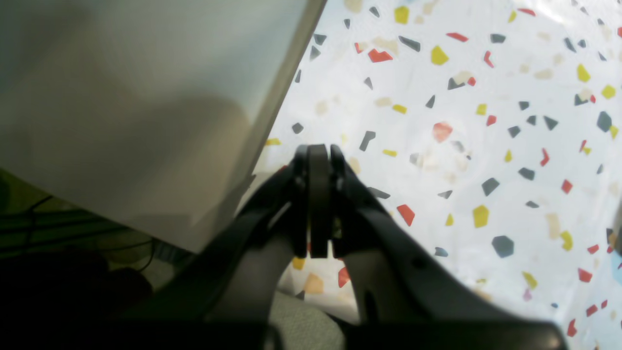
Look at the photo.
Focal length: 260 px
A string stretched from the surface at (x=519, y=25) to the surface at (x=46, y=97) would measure thirty-four centimetres.
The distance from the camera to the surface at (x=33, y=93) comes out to nineteen centimetres.
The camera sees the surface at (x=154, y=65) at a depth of nineteen centimetres.
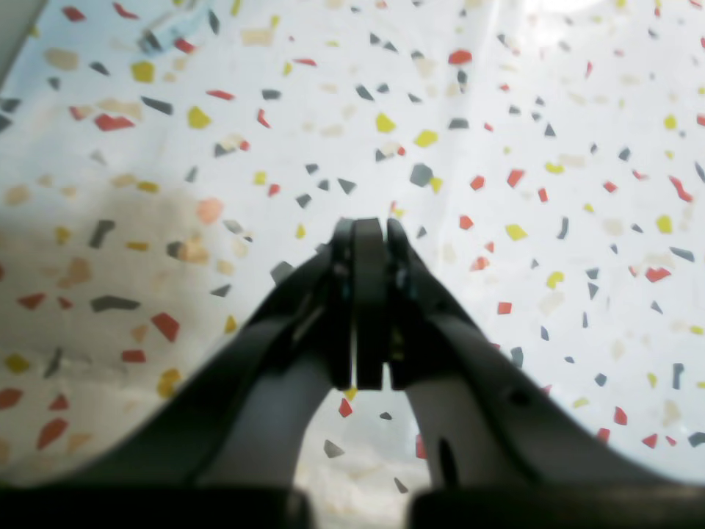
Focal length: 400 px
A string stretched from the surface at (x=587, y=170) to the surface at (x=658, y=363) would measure twelve centimetres.
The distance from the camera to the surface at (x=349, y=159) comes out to twenty-two centimetres.
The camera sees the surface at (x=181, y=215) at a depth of twenty centimetres.
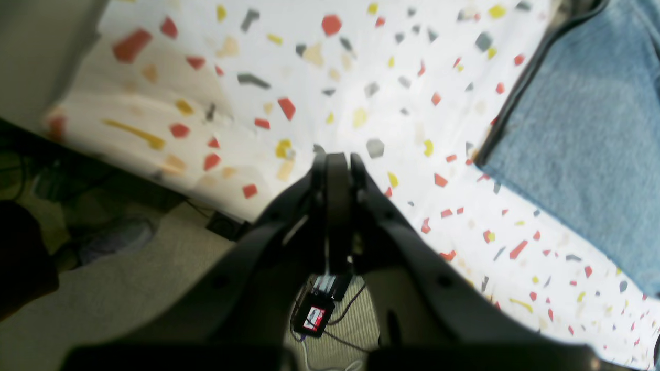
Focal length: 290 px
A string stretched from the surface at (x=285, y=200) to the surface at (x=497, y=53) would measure twenty-one centimetres.
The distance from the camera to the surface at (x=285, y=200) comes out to nine centimetres.
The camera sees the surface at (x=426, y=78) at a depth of twenty centimetres.
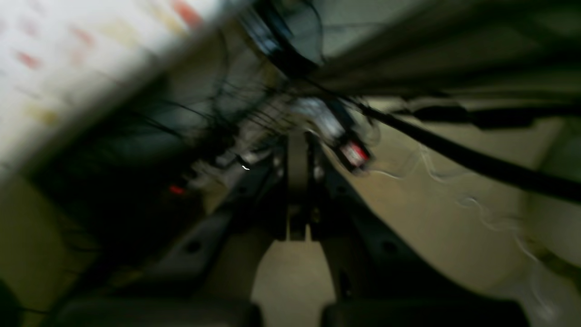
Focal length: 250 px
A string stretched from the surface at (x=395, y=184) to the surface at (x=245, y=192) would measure one hundred twenty-two centimetres.
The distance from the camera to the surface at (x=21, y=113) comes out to twelve centimetres.
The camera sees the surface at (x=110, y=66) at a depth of thirteen centimetres.
